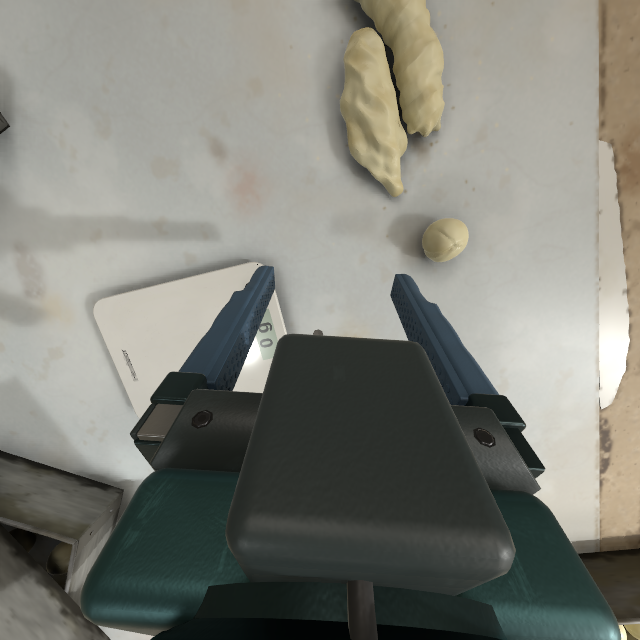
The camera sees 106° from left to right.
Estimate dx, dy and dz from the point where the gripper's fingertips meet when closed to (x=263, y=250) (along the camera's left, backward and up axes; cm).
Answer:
(7.6, -11.6, 5.5)

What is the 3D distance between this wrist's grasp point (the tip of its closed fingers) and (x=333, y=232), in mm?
133

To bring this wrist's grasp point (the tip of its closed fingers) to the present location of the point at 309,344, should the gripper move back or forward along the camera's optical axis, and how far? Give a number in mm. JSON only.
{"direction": "back", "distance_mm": 118}

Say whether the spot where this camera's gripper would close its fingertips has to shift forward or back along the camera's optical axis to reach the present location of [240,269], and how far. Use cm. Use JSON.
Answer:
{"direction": "forward", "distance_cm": 10.4}

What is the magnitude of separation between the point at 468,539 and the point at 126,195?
37.9 cm

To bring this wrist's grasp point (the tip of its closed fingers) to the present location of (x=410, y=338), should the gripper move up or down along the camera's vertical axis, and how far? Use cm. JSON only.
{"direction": "down", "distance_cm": 3.7}

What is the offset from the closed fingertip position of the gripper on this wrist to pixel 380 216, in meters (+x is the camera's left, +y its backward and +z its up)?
(-0.059, -0.105, 0.090)

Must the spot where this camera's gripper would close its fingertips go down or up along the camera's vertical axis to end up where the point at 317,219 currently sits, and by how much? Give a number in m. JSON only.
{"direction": "up", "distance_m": 0.087}

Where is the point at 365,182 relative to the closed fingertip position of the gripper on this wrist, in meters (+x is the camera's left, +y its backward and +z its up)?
(-0.041, -0.098, 0.124)

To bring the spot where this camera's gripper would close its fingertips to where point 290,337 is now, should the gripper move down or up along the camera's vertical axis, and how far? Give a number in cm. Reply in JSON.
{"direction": "down", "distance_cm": 3.0}

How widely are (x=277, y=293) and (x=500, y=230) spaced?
265 mm

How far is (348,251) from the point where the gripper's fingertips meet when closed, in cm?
12.8

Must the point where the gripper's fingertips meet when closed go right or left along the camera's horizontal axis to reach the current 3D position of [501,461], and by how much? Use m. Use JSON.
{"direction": "right", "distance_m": 0.030}

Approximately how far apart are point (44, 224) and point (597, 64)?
61.4 centimetres

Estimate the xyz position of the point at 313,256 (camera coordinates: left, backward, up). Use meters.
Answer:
(0.008, -0.282, 0.075)

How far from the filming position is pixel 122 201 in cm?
27.5

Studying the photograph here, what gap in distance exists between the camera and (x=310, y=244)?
280mm

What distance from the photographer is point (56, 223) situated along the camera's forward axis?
0.282 meters

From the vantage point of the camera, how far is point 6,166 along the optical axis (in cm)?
27.0

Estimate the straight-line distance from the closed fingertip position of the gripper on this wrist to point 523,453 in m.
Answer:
0.128
